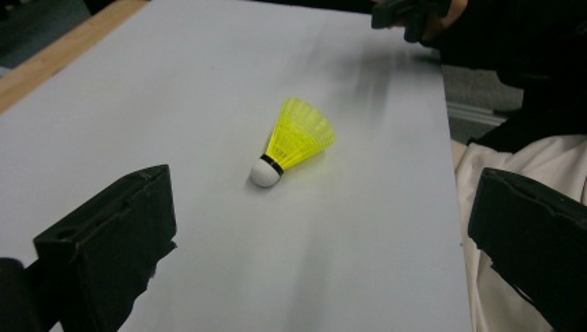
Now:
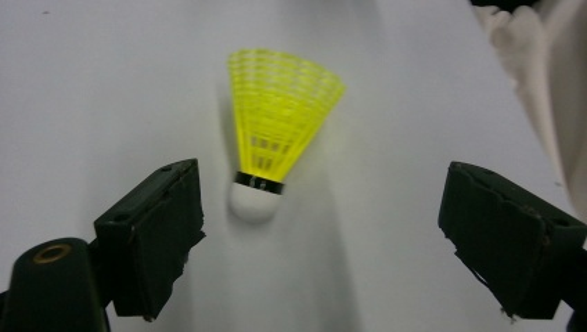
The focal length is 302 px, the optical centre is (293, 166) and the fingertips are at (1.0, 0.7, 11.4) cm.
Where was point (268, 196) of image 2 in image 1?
[273, 171]
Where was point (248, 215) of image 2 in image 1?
[258, 178]
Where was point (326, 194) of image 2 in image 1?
[306, 191]
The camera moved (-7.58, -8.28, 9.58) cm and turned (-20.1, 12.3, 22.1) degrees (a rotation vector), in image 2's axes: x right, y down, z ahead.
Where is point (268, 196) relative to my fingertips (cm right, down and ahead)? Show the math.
Same point in image 1: (273, 171)
Lens distortion: small
Corrected for the turn = (273, 171) rotated by (20.1, -12.3, -22.1) degrees = (186, 83)
Parallax in y = 83 - 196 = -113 px
Pixels from centre = 83 - 166 = -83 px
Depth = (focal length * move down - pixels from centre * move ahead) / parallax = (302 * (-8.28) - (-83) * 9.58) / (-113) = (-2500.56 - (-795.14)) / (-113) = -1705.42 / (-113) = 15.1 cm
Right of the camera = (x - centre x) * depth / focal length = (268 - 293) * 15.1 / 302 = -1.2 cm
Down from the camera = (y - centre y) * depth / focal length = (196 - 166) * 15.1 / 302 = 1.5 cm
From the fingertips = (right, down, depth) - fingertips = (-1.2, 1.5, 15.1) - (1.0, 0.7, 11.4) = (-2.2, 0.8, 3.7) cm
Between the fingers? no
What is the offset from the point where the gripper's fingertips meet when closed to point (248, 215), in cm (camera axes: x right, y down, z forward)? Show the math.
Same point in image 1: (258, 178)
Lens distortion: small
Corrected for the turn = (258, 178) rotated by (20.1, -12.3, -22.1) degrees = (174, 96)
Parallax in y = 96 - 215 = -119 px
Pixels from centre = 96 - 166 = -70 px
Depth = (focal length * move down - pixels from centre * move ahead) / parallax = (302 * (-8.28) - (-70) * 9.58) / (-119) = (-2500.56 - (-670.6)) / (-119) = -1829.96 / (-119) = 15.4 cm
Right of the camera = (x - centre x) * depth / focal length = (248 - 293) * 15.4 / 302 = -2.3 cm
Down from the camera = (y - centre y) * depth / focal length = (215 - 166) * 15.4 / 302 = 2.5 cm
From the fingertips = (right, down, depth) - fingertips = (-2.3, 2.5, 15.4) - (1.0, 0.7, 11.4) = (-3.3, 1.8, 4.0) cm
Between the fingers? no
